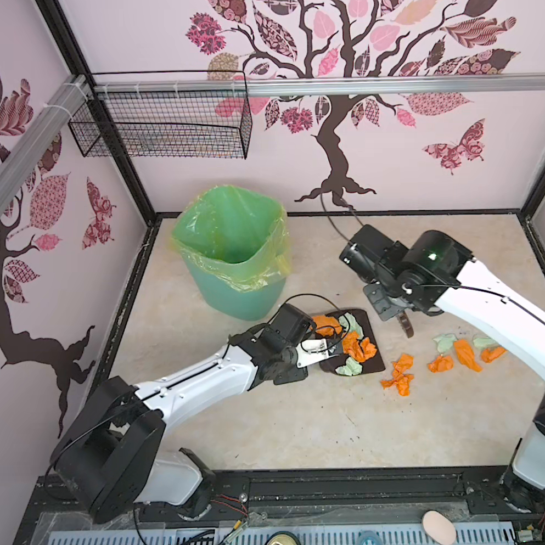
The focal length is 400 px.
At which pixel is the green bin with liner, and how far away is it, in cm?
(233, 242), 107.5 cm
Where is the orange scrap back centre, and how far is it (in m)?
(400, 367), 0.901 m
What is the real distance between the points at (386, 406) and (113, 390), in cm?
59.4
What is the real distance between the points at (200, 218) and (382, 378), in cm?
55.0
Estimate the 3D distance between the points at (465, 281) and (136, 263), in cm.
101.0
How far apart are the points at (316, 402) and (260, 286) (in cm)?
28.7
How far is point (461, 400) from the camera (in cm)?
87.7
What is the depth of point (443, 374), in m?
0.906
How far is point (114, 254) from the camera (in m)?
1.056
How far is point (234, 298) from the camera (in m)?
0.834
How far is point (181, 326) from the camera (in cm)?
99.4
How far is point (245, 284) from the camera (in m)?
0.836
